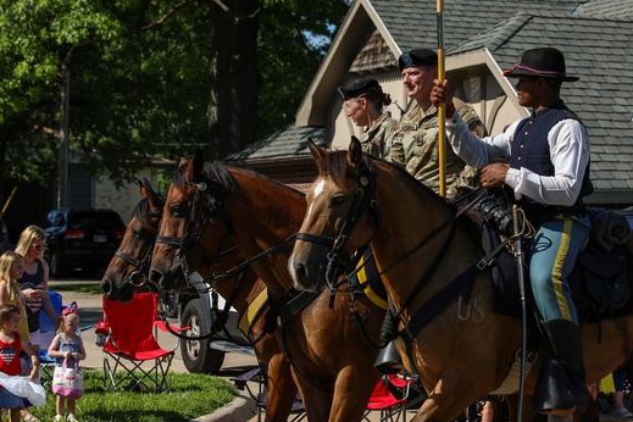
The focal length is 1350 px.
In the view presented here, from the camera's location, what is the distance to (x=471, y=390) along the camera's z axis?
25.6 ft

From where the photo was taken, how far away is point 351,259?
8027 mm

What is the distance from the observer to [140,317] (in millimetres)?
15977

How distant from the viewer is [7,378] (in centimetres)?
1222

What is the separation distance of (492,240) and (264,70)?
28287 mm

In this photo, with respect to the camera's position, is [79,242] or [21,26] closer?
[21,26]

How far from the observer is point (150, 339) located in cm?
1621

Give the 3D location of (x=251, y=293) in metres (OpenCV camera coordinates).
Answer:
(-0.46, 0.58, 9.51)

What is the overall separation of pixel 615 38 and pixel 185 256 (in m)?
15.8

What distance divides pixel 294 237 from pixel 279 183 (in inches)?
71.1

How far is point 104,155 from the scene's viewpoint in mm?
44653

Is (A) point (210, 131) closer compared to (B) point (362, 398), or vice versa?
(B) point (362, 398)

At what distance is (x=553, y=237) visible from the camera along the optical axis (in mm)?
8137

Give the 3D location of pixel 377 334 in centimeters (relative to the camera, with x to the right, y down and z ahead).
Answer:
(40, 81, 885)

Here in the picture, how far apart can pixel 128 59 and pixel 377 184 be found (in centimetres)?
2791

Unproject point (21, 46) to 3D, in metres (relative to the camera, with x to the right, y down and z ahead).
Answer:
(-6.25, -3.47, 28.37)

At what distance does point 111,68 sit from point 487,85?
1732 centimetres

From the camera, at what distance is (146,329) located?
52.7 feet

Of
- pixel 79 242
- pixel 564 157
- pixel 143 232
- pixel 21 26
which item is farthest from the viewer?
pixel 79 242

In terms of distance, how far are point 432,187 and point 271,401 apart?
2041 mm

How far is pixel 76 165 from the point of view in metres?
52.5

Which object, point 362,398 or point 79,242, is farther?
point 79,242

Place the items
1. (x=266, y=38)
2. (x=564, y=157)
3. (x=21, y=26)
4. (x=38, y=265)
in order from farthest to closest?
(x=266, y=38) → (x=21, y=26) → (x=38, y=265) → (x=564, y=157)
